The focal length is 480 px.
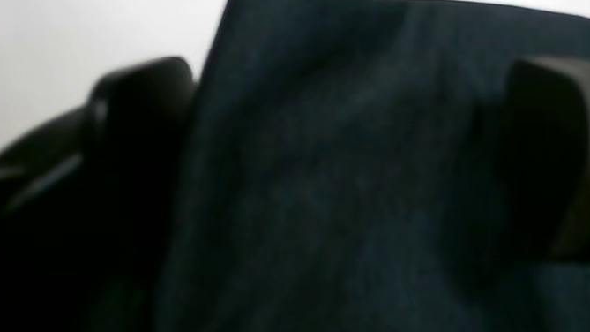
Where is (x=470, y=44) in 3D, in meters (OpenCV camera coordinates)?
(0.042, -0.029, 0.108)

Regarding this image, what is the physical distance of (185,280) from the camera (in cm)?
10.2

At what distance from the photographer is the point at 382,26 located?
0.109m

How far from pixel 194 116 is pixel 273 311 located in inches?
1.72

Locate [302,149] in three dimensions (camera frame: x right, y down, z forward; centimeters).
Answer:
(0.2, -0.4, 10.6)

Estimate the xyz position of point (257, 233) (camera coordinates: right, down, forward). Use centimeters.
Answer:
(-0.7, 1.4, 10.4)

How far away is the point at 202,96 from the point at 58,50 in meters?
0.051

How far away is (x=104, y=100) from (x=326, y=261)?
54mm

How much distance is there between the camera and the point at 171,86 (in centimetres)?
9.6

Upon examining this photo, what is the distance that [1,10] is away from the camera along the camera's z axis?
13.3 cm

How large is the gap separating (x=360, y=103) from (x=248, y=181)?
30 mm

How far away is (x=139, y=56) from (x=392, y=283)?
8.6cm

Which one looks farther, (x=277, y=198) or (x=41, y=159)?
(x=277, y=198)

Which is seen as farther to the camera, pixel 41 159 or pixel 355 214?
pixel 355 214

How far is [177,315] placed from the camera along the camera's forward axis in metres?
0.102

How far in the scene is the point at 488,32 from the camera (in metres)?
0.111

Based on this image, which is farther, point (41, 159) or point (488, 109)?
point (488, 109)

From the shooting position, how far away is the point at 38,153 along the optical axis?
0.243 feet

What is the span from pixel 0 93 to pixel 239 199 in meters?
0.073

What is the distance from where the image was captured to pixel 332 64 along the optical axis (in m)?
0.108

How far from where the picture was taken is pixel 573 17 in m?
0.124
